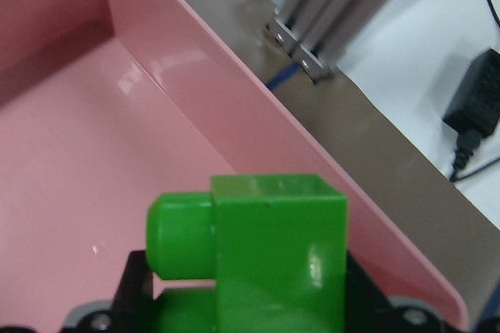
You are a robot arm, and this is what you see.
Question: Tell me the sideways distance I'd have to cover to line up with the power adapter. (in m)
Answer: right by 0.278

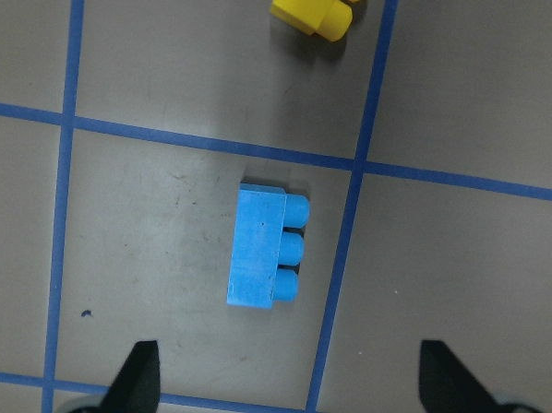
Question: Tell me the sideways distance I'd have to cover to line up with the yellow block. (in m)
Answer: right by 0.020

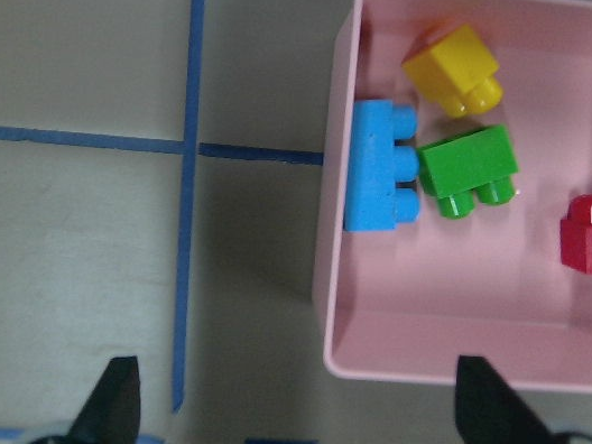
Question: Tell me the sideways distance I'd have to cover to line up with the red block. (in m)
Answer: right by 0.231

